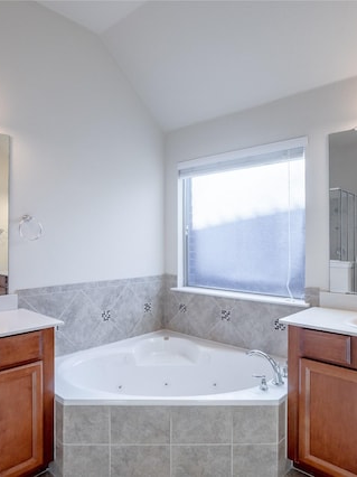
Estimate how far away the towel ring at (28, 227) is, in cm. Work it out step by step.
Edge pixels: (29, 214), (29, 240)
Physical span ≈ 19.2 cm
Apparent span = 240 − 214 = 26 px
Focal length ≈ 340 px
Depth = focal length × physical span / apparent span = 340 × 19.2 / 26 = 251.1 cm
